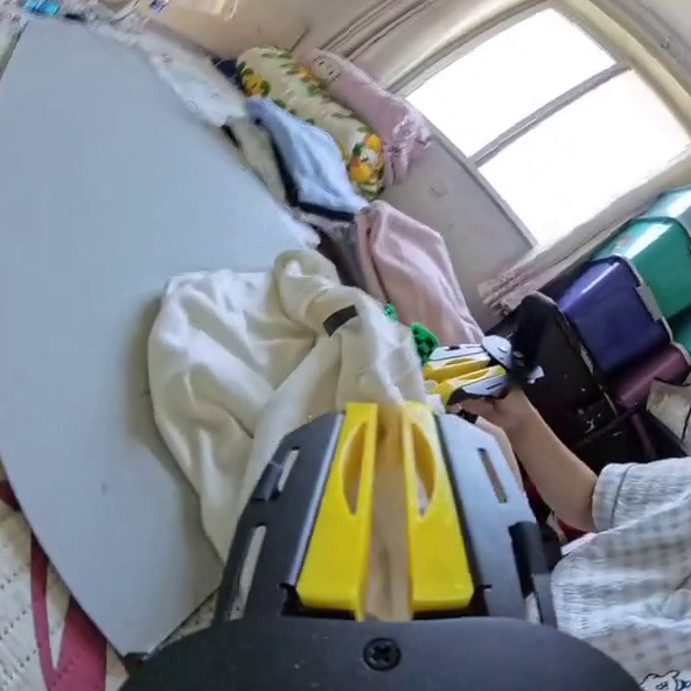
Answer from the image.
<question>Depth reading at the surface at column 486, row 215?
A: 0.91 metres
B: 1.58 metres
C: 0.53 metres</question>
<answer>B</answer>
<question>camera to the surface at column 508, row 135 distance pls
A: 0.83 metres
B: 1.56 metres
C: 2.92 metres</question>
<answer>B</answer>
<question>Is the surface at column 527, row 142 nearer to the camera than the surface at column 126, row 546, or the other way round?
A: the surface at column 527, row 142
B: the surface at column 126, row 546</question>
<answer>B</answer>
